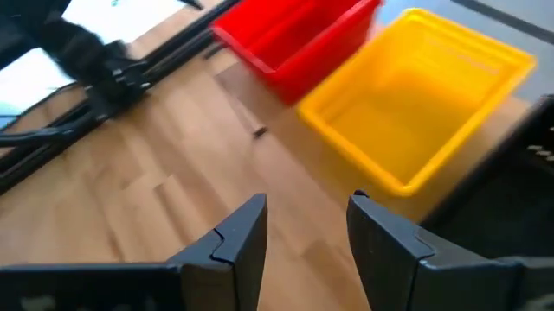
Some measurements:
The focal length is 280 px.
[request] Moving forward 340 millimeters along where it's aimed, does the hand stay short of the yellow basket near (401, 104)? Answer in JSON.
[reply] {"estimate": false}
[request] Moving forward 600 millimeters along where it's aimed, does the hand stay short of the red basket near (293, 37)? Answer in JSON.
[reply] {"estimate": false}
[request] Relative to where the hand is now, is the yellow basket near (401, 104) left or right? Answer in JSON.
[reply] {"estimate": "right"}
